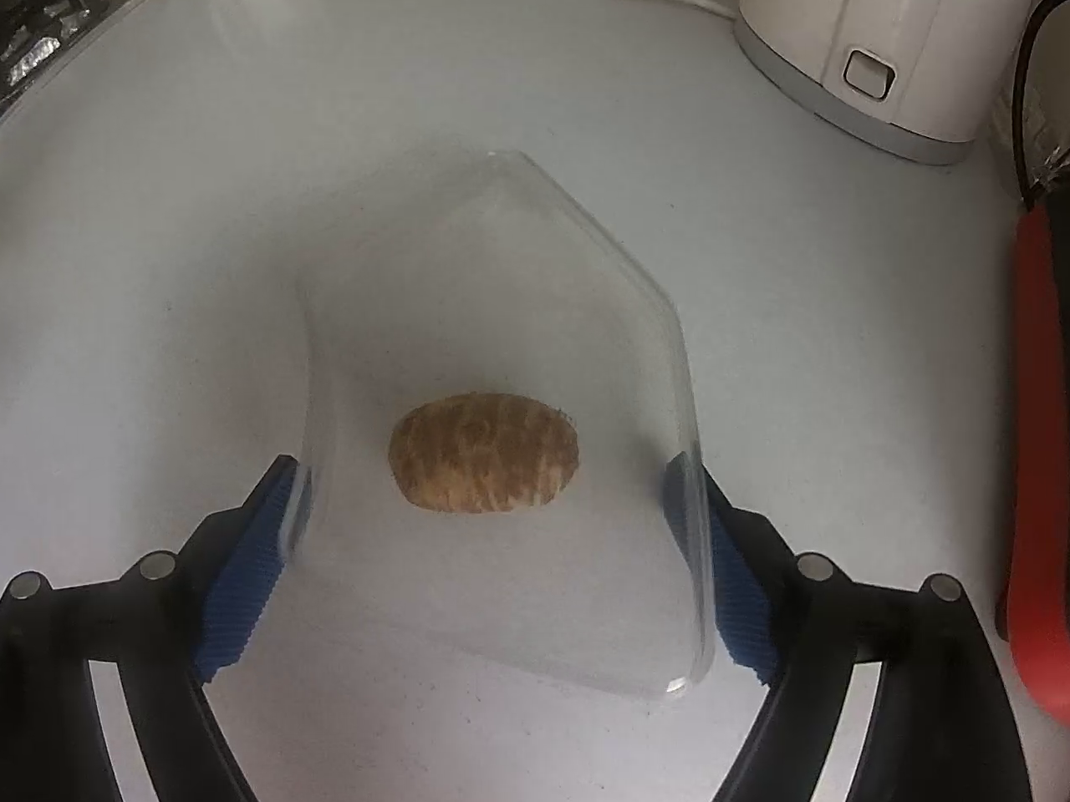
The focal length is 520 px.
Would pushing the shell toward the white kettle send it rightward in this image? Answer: yes
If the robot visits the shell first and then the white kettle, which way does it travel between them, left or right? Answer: right
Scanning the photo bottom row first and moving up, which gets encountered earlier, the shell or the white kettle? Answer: the shell
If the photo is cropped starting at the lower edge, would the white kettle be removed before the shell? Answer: no
